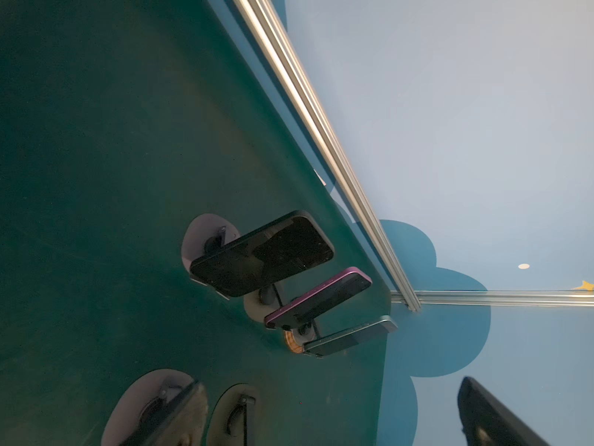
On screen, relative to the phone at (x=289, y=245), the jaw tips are lower.
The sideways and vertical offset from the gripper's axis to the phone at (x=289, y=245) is 1.5 inches left and 0.8 inches down.
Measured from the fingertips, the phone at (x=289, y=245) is 6.4 inches away.
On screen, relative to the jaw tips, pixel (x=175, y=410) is lower.
